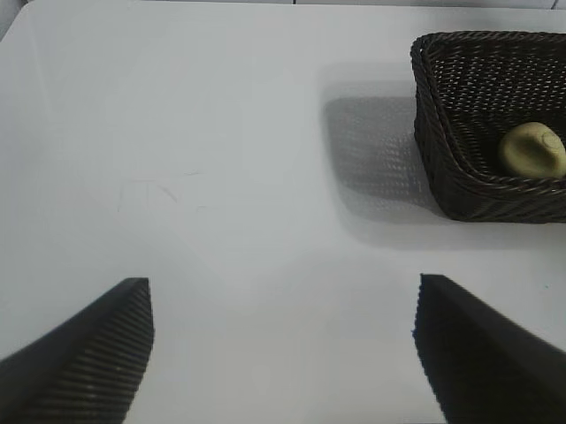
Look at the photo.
Determine whether pixel [510, 50] or pixel [92, 403] is closer to the camera. Answer in a sentence. Answer: Of the two, pixel [510, 50] and pixel [92, 403], the one nearest the camera is pixel [92, 403].
What's the camera depth reading for pixel [136, 21]? No need to be exact. Answer in a sentence. Answer: Pixel [136, 21] appears at a camera distance of 62cm.
Could you estimate how far pixel [85, 108] is from the camera? No need to be exact. Answer in a sentence. Answer: Pixel [85, 108] appears at a camera distance of 51cm.
